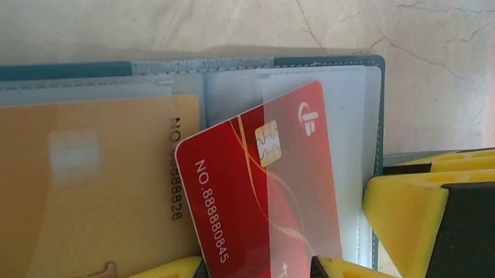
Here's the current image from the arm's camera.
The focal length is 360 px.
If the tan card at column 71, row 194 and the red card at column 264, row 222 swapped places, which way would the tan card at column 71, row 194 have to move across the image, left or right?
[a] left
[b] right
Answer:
b
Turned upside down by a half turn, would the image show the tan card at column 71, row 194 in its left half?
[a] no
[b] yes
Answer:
a
